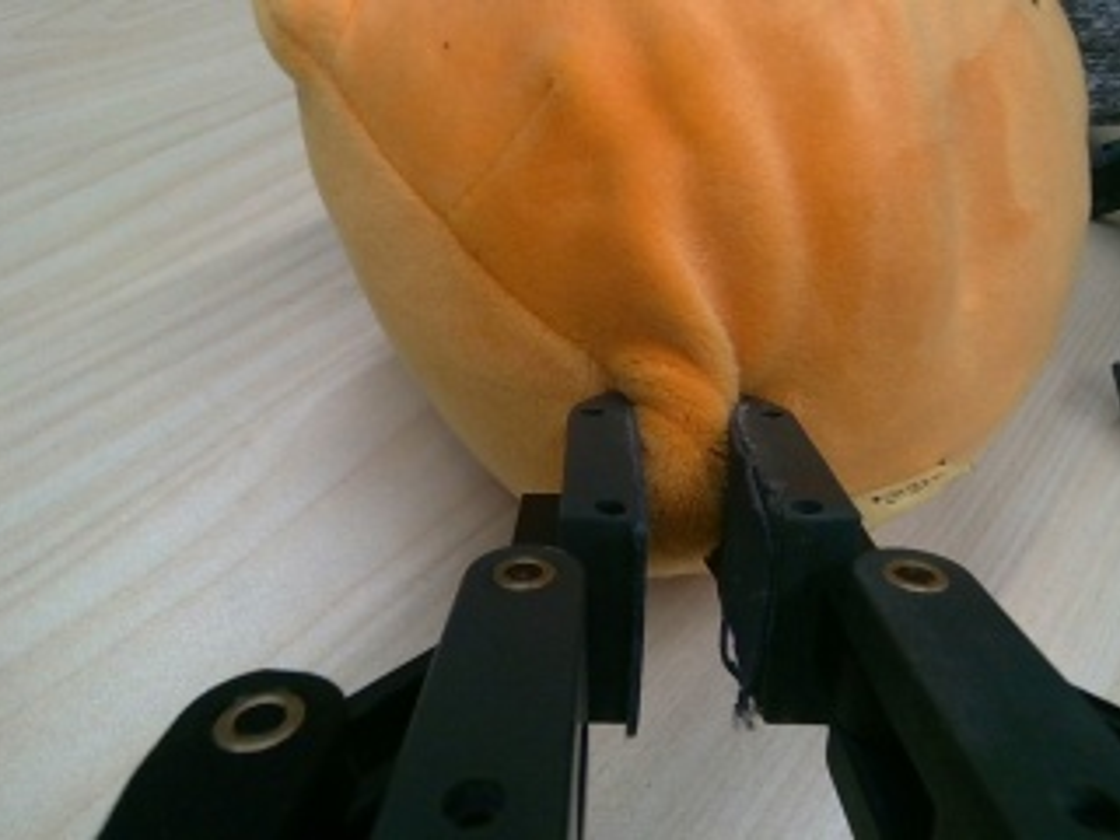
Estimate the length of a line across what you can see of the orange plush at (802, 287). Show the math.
Real span ≈ 10.7 cm
Opposite edges: (365, 287), (1065, 287)
Span in pixels = 1065 − 365 = 700 px
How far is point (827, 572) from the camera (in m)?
0.074
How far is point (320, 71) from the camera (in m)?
0.098
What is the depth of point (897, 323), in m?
0.099
